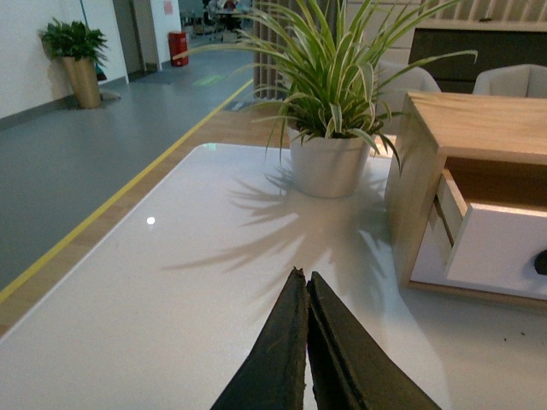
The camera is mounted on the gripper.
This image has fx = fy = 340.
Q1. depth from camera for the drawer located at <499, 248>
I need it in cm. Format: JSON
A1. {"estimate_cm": 28.6}

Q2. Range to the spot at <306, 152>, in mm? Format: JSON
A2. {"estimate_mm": 628}

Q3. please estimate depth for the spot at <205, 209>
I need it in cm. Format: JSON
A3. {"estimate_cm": 64.6}

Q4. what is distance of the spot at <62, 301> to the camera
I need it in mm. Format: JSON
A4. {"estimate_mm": 447}

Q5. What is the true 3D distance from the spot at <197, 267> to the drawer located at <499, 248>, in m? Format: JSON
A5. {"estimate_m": 0.381}

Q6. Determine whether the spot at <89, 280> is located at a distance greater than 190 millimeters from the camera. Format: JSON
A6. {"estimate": true}

